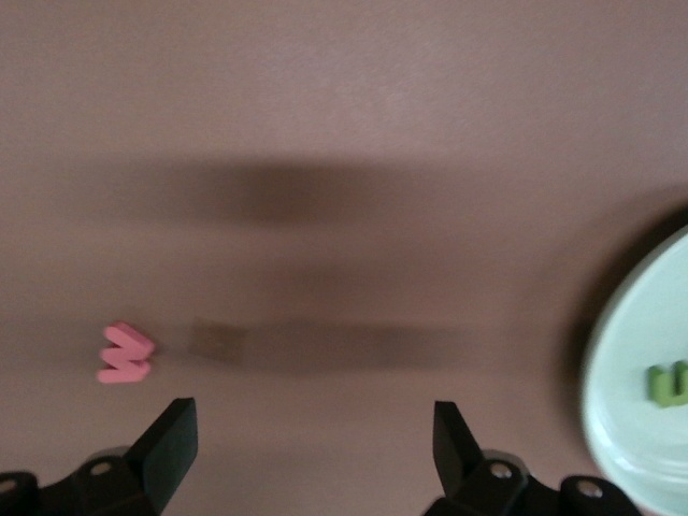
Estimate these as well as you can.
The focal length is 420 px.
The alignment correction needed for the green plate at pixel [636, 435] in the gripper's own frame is 182 millimeters right and 52 millimeters down.
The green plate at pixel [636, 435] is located 202 millimeters from the end effector's fingertips.
